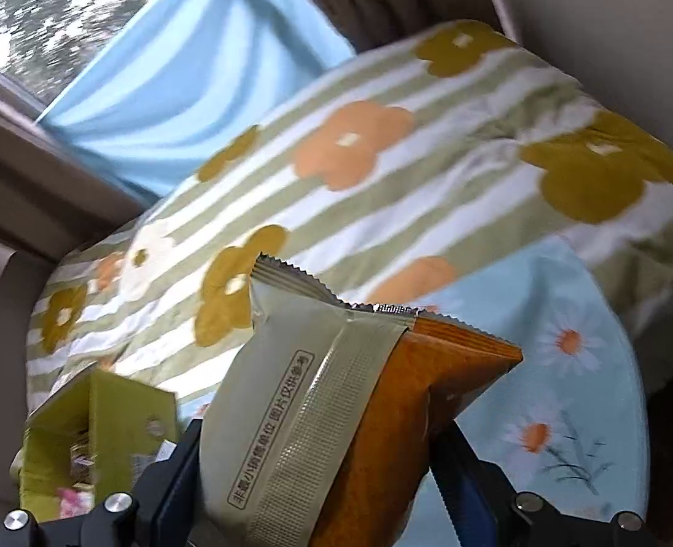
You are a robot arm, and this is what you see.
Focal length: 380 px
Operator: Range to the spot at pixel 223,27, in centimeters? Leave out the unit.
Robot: 105.8
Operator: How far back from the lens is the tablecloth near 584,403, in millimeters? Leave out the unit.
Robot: 210
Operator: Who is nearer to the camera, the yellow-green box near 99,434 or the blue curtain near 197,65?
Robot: yellow-green box
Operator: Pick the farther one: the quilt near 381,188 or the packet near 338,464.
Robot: quilt
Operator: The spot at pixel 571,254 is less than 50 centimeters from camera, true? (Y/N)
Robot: Y
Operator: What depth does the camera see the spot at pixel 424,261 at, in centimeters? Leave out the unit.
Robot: 51.5
